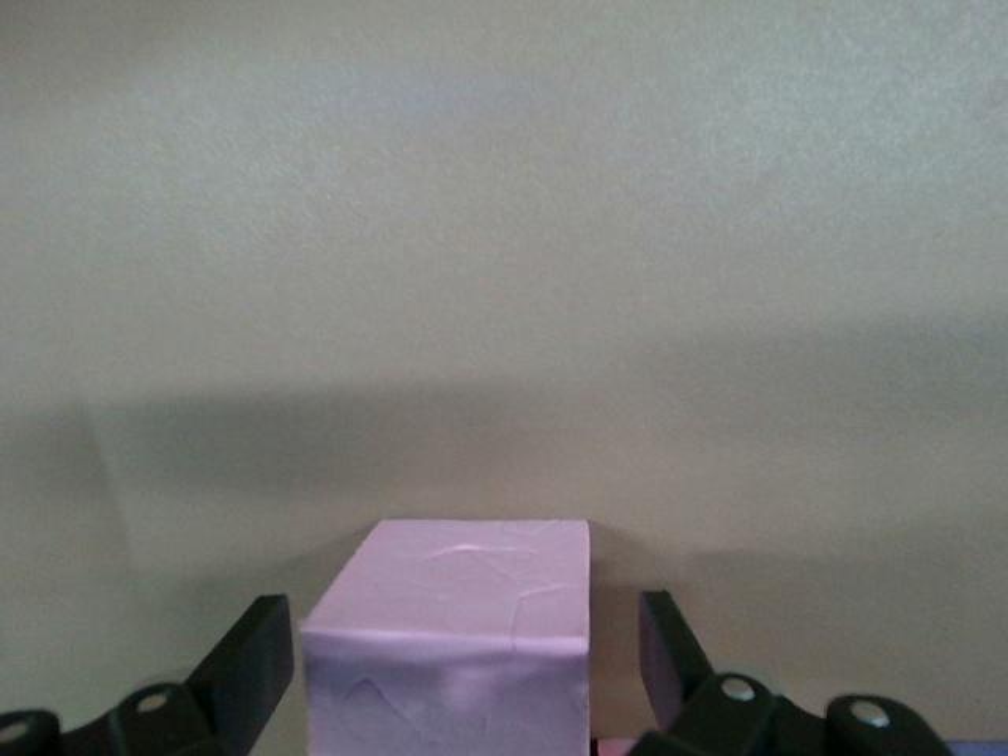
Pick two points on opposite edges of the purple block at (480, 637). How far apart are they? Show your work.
True size ≈ 6.0 cm
Edge pixels: (301, 637), (588, 637)
Apparent size = 588 - 301 = 287 px
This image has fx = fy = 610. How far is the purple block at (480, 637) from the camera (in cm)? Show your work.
Depth = focal length * true size / apparent size = 610 * 6.0 / 287 = 12.8 cm
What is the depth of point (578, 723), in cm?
12.3
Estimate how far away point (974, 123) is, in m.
0.150
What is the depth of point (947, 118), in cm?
15.0
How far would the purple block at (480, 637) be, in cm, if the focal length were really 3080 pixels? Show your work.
Depth = focal length * true size / apparent size = 3080 * 6.0 / 287 = 64.4 cm
